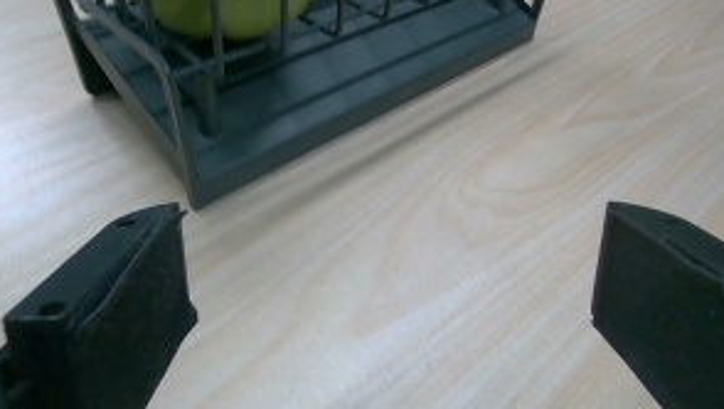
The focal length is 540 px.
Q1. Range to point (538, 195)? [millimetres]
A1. 223mm.

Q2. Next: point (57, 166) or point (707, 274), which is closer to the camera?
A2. Point (707, 274).

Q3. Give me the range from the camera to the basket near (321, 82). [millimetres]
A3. 234mm.

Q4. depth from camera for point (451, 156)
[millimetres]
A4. 236mm.

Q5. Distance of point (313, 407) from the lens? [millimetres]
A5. 151mm.

